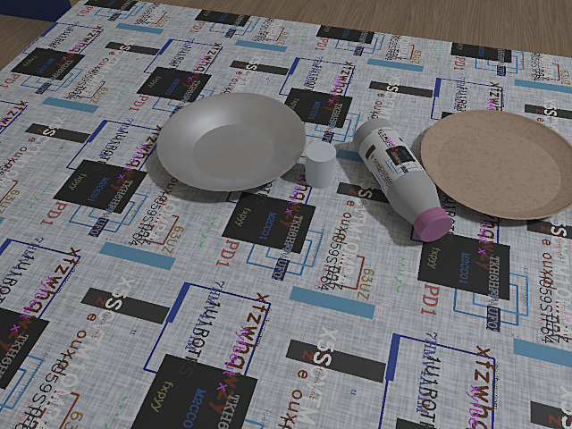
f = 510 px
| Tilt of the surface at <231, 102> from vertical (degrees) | 58 |
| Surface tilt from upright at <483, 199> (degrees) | 90 |
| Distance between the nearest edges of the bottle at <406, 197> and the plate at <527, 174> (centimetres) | 1 |
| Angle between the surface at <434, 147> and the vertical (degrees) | 61 |
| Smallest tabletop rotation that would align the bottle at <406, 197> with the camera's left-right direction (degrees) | 72 |
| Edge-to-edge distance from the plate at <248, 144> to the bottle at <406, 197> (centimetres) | 5 |
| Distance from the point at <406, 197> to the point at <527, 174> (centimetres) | 15 |
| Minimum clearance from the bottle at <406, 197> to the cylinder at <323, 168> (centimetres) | 3 |
